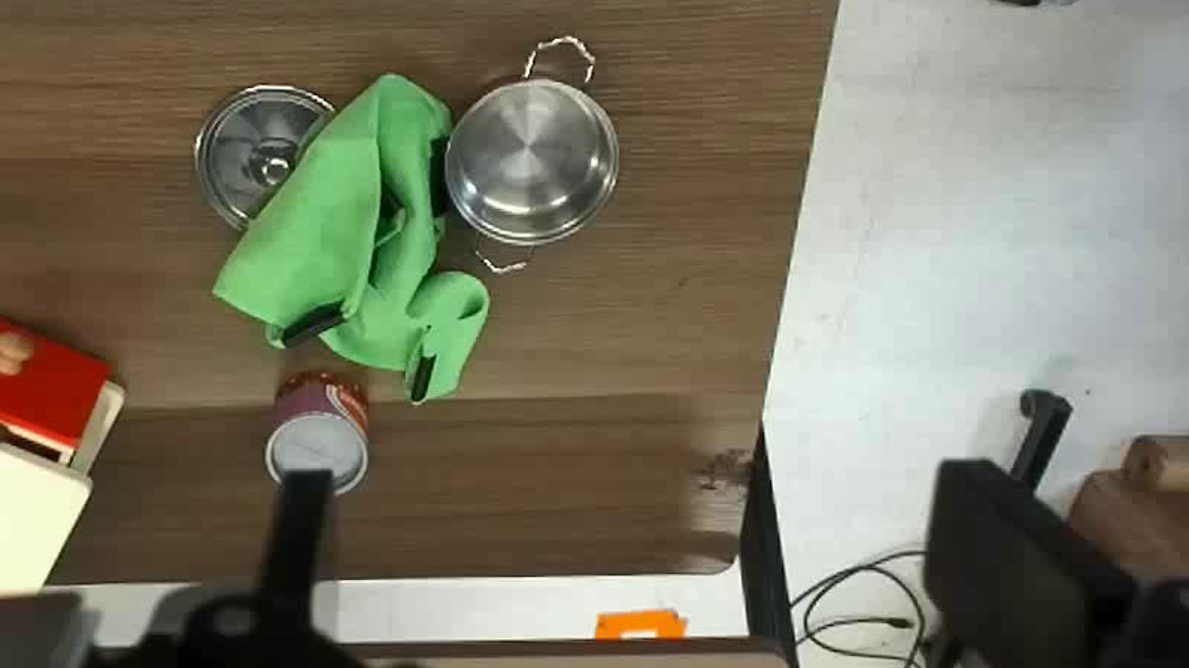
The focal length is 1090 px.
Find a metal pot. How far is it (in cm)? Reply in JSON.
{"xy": [533, 163], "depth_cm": 64.4}
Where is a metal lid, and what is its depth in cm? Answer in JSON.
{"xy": [260, 151], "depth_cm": 64.7}
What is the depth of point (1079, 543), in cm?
13.2
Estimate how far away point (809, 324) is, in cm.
144.8
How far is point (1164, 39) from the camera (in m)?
1.242
